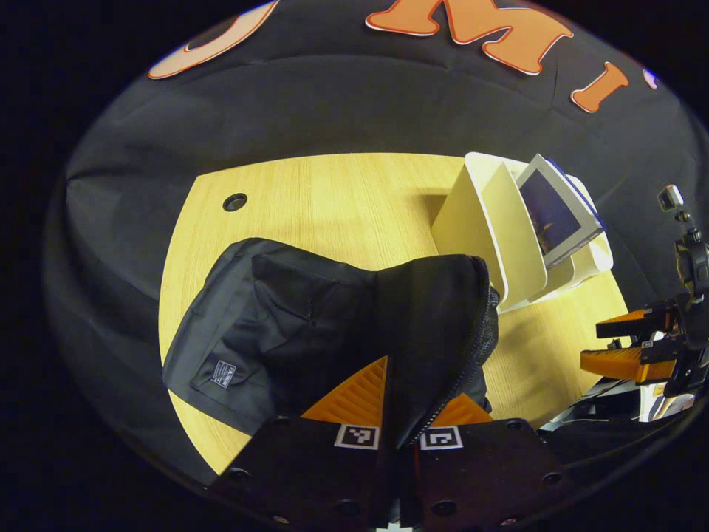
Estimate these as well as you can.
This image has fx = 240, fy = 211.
How far off is the black schoolbag at pixel (278, 325) from whoever took this picture in millimeters? No need to be exact. Write numbers in words.
Answer:
Two hundred eighty-seven millimetres
Out of pixel (510, 304) and pixel (221, 355), which is closer in?
Answer:
Pixel (221, 355)
Give the depth of pixel (566, 315) relative to the camera. In millimeters, please. No need to be exact. Write numbers in words.
Answer:
Three hundred sixty millimetres
How much extra depth does pixel (316, 157) have over pixel (459, 376) in millimeters? No need to be exact. Write numbers in words.
Answer:
Four hundred fifty-one millimetres
Find the real distance, not the image one, between pixel (510, 304) and the black schoolbag at pixel (278, 325). In millimeters, please. No need to be exact. Write numbers in words.
Answer:
Three hundred sixty-four millimetres
What's the range from the camera to pixel (348, 393) in millimeters? No need to be exact. Write numbers in words.
Answer:
Ninety-seven millimetres
How far from the camera would you say pixel (294, 296) is in millimeters? No need to be exact. Write numbers in words.
Answer:
Three hundred millimetres
Give me the direct distance from pixel (294, 296) to pixel (316, 157). In millimeters, please. No need to be exact. Write numbers in words.
Answer:
Four hundred twenty-three millimetres
